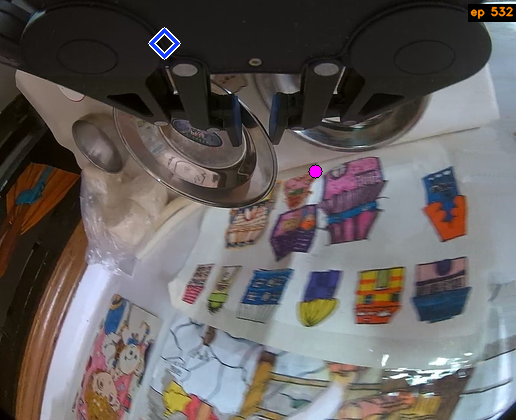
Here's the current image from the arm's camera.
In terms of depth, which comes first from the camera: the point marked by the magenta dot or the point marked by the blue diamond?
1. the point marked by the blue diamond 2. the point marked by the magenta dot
1
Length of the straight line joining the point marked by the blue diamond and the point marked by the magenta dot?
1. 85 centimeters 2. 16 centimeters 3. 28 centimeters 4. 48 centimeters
3
